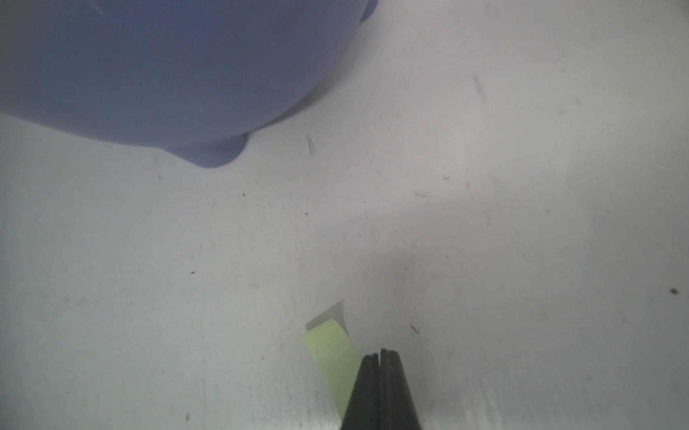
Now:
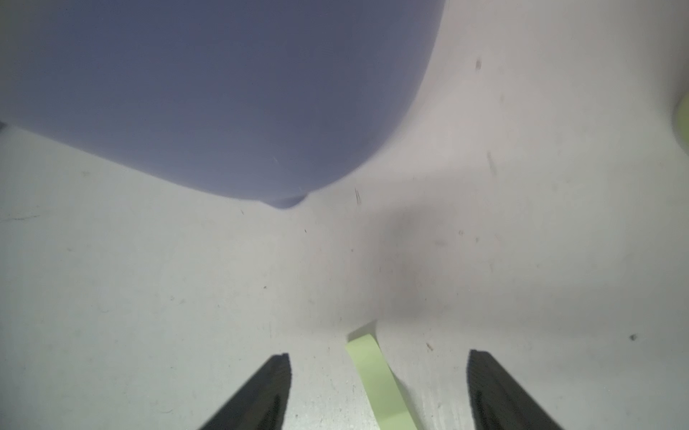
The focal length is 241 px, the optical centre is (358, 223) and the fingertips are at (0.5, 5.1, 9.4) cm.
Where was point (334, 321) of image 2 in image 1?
[288, 308]
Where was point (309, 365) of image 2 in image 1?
[256, 370]
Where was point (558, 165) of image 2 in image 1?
[568, 80]
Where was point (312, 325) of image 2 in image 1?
[258, 317]
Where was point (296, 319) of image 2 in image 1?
[236, 311]
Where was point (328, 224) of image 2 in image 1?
[273, 181]
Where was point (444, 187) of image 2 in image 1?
[421, 123]
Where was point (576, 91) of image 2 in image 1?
out of view
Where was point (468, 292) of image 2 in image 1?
[461, 252]
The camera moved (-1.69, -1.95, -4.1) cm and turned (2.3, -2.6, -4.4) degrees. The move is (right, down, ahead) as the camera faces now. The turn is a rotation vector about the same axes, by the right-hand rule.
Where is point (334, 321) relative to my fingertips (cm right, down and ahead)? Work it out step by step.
Same point in image 1: (288, 308)
Lens distortion: small
Corrected for the turn = (288, 308) rotated by (-2.3, 2.6, 4.4) degrees = (292, 313)
Shift in x = 292 - 334 = -42 px
Pixels from centre = 292 - 358 = -66 px
Depth = (focal length * move right - pixels from centre * move ahead) / shift = (241 * (-1.69) - (-66) * (-4.1)) / (-42) = (-407.29 - 270.6) / (-42) = -677.89 / (-42) = 16.1 cm
Right of the camera: about -1.6 cm
Down from the camera: about 6.2 cm
From the fingertips = (right, down, depth) - fingertips = (-1.6, 6.2, 16.1) - (0.5, 5.1, 9.4) = (-2.1, 1.1, 6.7) cm
Between the fingers? no
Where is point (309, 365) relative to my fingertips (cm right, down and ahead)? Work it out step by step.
Same point in image 1: (256, 370)
Lens distortion: small
Corrected for the turn = (256, 370) rotated by (-2.3, 2.6, 4.4) degrees = (255, 373)
Shift in x = 255 - 309 = -54 px
Pixels from centre = 255 - 358 = -103 px
Depth = (focal length * move right - pixels from centre * move ahead) / shift = (241 * (-1.69) - (-103) * (-4.1)) / (-54) = (-407.29 - 422.3) / (-54) = -829.59 / (-54) = 15.4 cm
Right of the camera: about -3.2 cm
Down from the camera: about 8.5 cm
From the fingertips = (right, down, depth) - fingertips = (-3.2, 8.5, 15.4) - (0.5, 5.1, 9.4) = (-3.7, 3.4, 6.0) cm
Between the fingers? no
